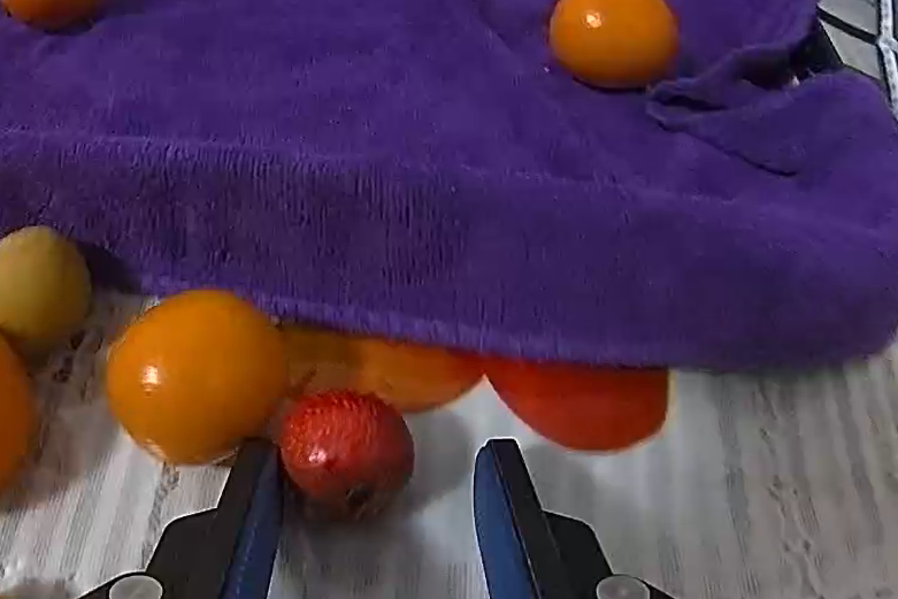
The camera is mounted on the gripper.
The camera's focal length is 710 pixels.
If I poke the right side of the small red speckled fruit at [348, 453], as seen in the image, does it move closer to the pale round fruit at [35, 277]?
yes
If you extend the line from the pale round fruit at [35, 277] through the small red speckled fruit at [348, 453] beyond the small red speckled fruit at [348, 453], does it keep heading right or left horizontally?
right
